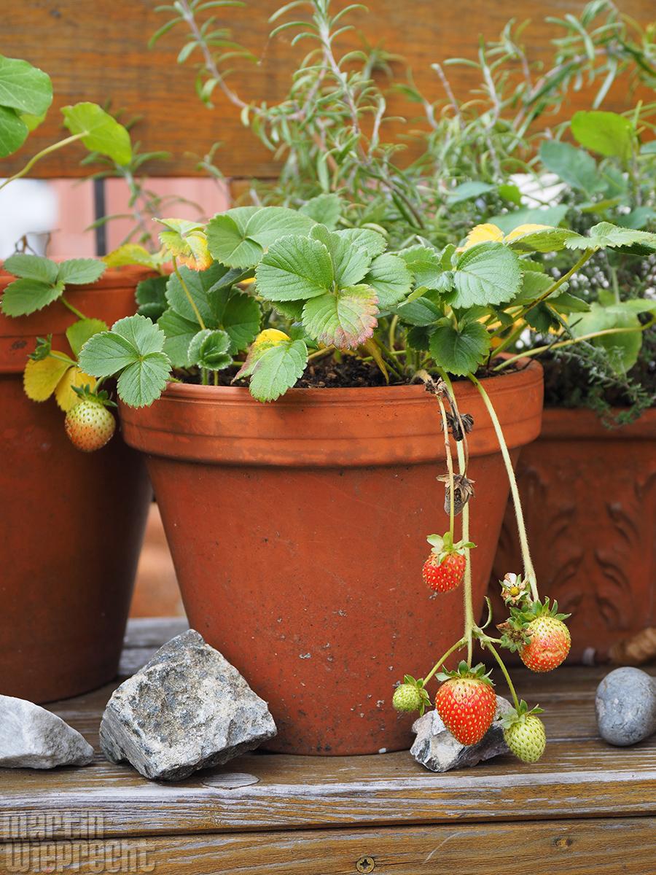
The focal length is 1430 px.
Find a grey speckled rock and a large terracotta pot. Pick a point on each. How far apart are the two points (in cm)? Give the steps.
Grey speckled rock: at (183, 713), depth ≈ 73.2 cm
Large terracotta pot: at (323, 539), depth ≈ 73.8 cm
Gap across the image ≈ 11.5 cm
Depth gap = 73.8 − 73.2 = 0.6 cm
Straight-line distance = √(gap across the image² + depth gap²) = √(11.5² + 0.6²) = 11.5 cm
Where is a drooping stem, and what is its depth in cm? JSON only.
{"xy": [512, 489], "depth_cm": 68.9}
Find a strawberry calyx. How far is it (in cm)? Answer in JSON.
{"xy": [467, 673], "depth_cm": 66.3}
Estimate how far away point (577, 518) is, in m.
0.918
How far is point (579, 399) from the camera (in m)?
0.912
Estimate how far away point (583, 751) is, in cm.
77.7
